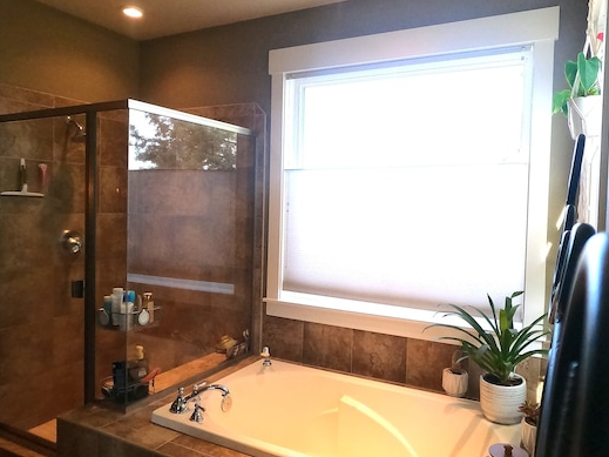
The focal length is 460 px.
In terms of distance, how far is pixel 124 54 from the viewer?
331cm

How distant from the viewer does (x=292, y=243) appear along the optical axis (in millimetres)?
2845

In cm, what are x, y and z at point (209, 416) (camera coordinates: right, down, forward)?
(-46, 91, 226)

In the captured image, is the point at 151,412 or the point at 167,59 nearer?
the point at 151,412

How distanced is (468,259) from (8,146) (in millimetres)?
2655

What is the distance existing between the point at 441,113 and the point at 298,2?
1.07 metres

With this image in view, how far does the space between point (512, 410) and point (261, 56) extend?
2.41m

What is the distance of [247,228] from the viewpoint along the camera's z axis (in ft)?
9.72

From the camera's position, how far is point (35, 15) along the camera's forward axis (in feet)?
9.15

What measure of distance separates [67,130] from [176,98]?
2.63 feet

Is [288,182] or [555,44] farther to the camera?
[288,182]

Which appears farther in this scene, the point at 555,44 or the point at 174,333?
the point at 174,333

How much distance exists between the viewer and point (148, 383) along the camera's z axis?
2.42 meters

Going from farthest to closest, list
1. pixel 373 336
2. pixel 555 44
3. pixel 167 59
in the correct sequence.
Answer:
pixel 167 59 > pixel 373 336 > pixel 555 44

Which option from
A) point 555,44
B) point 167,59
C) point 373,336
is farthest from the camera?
point 167,59

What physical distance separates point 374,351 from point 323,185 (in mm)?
1005

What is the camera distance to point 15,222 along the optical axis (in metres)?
2.78

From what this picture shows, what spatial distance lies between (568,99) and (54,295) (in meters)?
2.95

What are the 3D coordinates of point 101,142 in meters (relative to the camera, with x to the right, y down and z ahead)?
(-1.01, -0.43, 2.32)

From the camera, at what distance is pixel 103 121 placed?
2.31 metres

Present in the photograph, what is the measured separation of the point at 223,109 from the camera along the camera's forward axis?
3.04 m

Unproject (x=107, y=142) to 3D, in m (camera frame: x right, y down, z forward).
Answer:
(-0.98, -0.43, 2.32)

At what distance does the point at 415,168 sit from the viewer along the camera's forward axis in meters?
2.47
